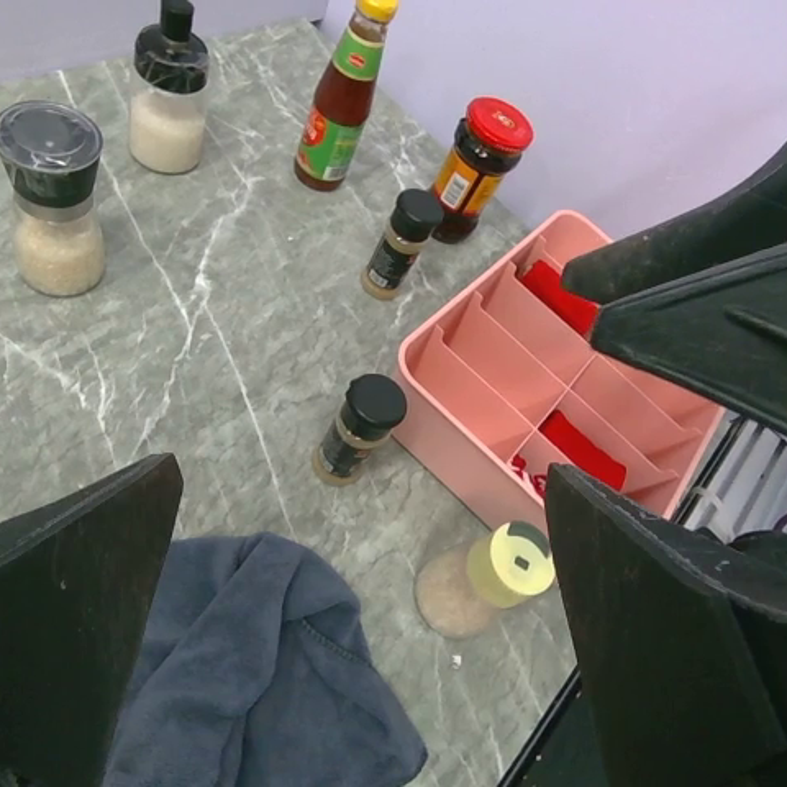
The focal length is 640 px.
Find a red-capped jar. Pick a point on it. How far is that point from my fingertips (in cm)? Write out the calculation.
Where the fingertips would meet: at (360, 474), depth ≈ 14.9 cm
Red-capped jar: at (492, 138), depth ≈ 56.6 cm
Ahead = object depth - fingertip depth = 56.6 - 14.9 = 41.7 cm
Right of the fingertips ≈ 10.0 cm
Down from the fingertips ≈ -24.7 cm
Total distance = √(ahead² + right² + down²) = √(41.7² + 10.0² + (-24.7)²) = 49.5 cm
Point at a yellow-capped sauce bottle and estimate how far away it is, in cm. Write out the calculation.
Pixel: (343, 99)
Opposite edges: (319, 83), (371, 99)
Span in pixels = √((371 - 319)² + (99 - 83)²) = 54 px
Real span ≈ 4.7 cm
Depth = focal length × real span / span in pixels = 640 × 4.7 / 54 = 55.7 cm
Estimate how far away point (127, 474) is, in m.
0.128
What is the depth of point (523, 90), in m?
0.693
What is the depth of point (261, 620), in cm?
39.7
